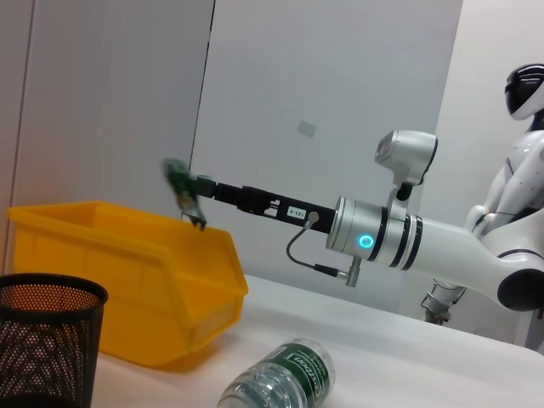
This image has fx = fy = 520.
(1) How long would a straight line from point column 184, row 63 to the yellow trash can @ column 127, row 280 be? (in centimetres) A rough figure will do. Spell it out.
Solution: Forty-five centimetres.
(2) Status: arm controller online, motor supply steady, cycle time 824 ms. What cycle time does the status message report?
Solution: The reported cycle time is 824 ms.
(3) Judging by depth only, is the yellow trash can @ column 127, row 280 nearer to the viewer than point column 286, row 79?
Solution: Yes.
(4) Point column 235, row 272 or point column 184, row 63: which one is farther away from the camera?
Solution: Point column 184, row 63.
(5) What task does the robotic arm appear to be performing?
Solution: Placing an item into a bin
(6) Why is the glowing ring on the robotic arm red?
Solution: The glowing ring on the robotic arm is not red; it is blue.
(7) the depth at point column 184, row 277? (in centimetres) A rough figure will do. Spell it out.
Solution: Fifty-nine centimetres.
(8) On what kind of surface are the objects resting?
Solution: A white tabletop
